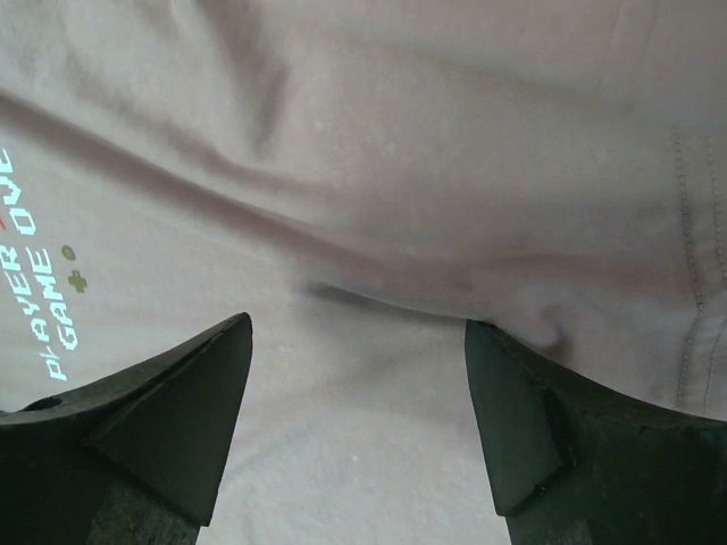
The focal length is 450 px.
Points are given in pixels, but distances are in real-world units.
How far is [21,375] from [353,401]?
21.2 centimetres

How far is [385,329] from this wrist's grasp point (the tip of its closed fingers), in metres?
0.017

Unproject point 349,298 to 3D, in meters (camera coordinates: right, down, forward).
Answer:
(-0.008, 0.010, 0.162)

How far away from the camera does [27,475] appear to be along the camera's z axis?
5.5 centimetres

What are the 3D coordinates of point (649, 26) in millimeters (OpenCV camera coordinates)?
(65, -57, 104)

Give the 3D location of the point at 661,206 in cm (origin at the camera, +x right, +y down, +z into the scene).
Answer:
(7.7, -1.7, 11.8)

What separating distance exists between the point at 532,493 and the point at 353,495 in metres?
0.139

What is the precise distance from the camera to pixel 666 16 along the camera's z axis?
102mm

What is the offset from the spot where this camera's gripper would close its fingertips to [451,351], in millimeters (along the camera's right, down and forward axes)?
(33, 10, 8)

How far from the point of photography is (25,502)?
2.26 inches

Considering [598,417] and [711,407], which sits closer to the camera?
[598,417]

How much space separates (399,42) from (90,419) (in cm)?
11.4

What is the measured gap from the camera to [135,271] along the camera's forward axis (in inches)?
7.57

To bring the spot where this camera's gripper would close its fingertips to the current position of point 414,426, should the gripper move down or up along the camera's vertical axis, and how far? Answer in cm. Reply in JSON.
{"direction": "down", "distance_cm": 4.3}

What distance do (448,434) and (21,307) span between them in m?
0.225

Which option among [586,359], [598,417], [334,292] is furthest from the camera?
[334,292]

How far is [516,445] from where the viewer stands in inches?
3.70

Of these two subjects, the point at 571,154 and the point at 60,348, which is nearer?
the point at 571,154

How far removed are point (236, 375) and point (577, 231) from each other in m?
0.108

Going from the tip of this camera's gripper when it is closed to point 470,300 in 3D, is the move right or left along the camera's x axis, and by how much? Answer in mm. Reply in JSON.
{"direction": "right", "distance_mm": 38}

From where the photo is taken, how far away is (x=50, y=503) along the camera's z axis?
61 millimetres

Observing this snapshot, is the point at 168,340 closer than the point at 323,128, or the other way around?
the point at 323,128

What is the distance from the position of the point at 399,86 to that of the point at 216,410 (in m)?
0.102

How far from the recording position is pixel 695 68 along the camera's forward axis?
104 millimetres

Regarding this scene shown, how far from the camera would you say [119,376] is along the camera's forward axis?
0.304ft

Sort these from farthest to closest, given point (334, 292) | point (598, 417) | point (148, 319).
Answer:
1. point (148, 319)
2. point (334, 292)
3. point (598, 417)

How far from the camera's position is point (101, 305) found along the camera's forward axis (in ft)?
0.685
